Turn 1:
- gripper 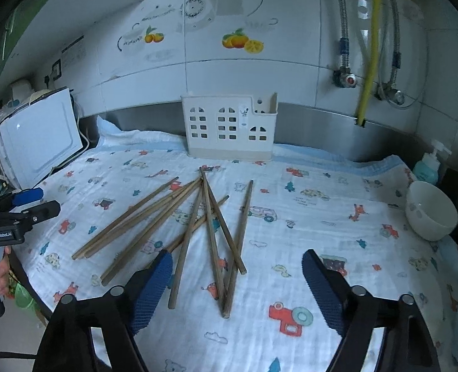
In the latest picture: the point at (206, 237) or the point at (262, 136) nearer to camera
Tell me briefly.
Closer: the point at (206, 237)

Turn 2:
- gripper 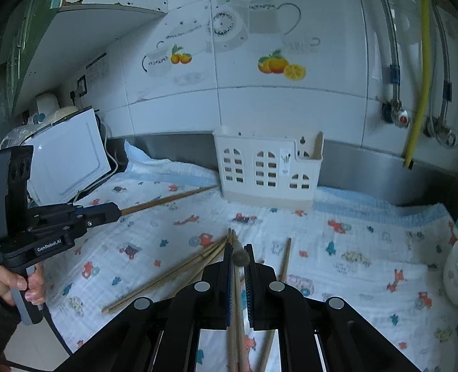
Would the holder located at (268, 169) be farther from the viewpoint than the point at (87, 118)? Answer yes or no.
No.

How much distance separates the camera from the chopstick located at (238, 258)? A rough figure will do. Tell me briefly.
Maybe 11 centimeters.

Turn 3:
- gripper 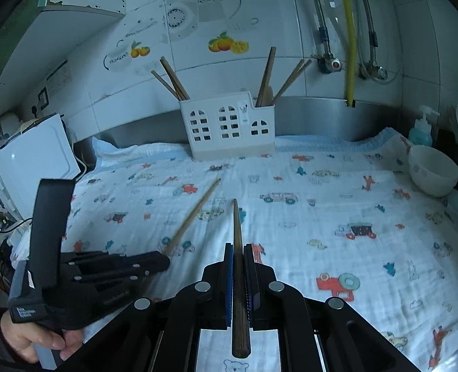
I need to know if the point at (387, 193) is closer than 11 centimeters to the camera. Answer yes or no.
No.

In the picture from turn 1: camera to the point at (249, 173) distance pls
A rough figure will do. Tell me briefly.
Looks like 37 centimeters.

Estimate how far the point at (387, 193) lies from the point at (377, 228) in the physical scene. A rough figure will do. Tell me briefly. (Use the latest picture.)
roughly 9 centimeters

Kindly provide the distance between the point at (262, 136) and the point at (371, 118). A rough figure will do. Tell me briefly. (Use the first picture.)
approx 30 centimeters

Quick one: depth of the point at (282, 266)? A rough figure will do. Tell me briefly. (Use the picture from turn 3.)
Approximately 18 centimeters.

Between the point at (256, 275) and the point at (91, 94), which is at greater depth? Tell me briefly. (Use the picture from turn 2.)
The point at (91, 94), I'd say.

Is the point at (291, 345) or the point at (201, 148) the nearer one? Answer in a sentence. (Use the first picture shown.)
Pretty sure it's the point at (291, 345).

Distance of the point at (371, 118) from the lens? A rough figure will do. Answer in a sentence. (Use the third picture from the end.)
Its depth is about 37 centimeters.

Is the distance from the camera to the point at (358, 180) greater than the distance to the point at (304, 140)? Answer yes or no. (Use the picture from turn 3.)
No.

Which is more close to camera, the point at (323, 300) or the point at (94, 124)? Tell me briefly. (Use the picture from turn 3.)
The point at (323, 300), by the look of it.

